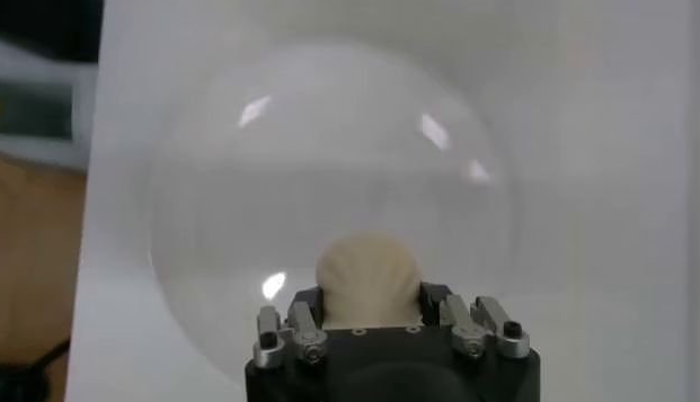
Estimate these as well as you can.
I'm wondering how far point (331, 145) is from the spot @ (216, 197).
Around 112 mm
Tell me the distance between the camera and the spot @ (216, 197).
Around 327 mm
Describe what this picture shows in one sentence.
A black and silver robot gripper holds a rounded, cream-coloured object above a large, clear, round item on a white surface, with a patch of brown visible at the left edge.
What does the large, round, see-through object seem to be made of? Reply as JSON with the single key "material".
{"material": "clear glass or plastic"}
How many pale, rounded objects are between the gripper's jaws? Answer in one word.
One
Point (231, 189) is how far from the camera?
Around 330 mm
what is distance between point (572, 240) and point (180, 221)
Around 374 mm
